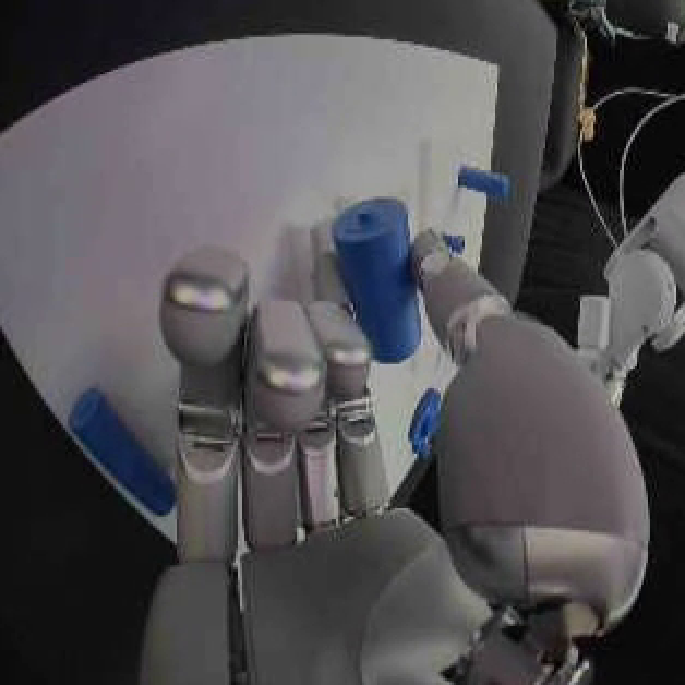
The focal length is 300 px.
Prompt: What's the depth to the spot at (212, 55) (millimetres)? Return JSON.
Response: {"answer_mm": 80}

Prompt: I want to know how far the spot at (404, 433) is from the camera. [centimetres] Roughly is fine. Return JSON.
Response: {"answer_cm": 32}

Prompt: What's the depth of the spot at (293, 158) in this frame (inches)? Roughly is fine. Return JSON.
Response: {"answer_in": 5}

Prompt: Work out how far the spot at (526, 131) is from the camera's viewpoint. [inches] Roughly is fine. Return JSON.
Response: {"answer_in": 15}

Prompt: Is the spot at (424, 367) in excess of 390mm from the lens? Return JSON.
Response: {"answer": false}

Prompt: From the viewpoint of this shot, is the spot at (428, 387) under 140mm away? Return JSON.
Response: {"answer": false}

